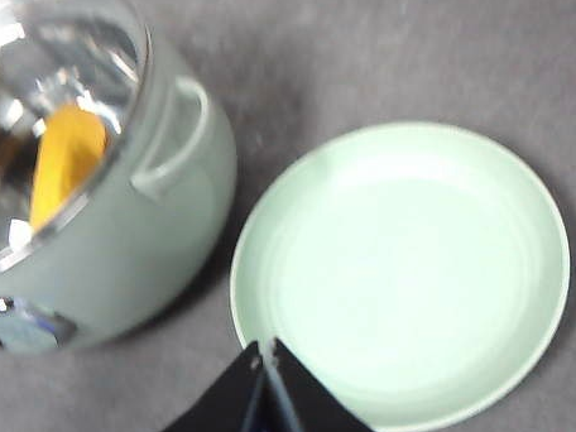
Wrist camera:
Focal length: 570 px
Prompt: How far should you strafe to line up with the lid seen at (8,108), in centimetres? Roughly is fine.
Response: Looks like 20 cm to the left.

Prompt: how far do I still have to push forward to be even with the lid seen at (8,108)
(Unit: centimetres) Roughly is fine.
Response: Approximately 35 cm.

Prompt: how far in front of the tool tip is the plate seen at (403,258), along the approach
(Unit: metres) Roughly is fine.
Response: Looks like 0.22 m.

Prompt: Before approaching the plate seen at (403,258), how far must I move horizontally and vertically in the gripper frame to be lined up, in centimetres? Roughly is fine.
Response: Shift 9 cm to the right and 7 cm down.

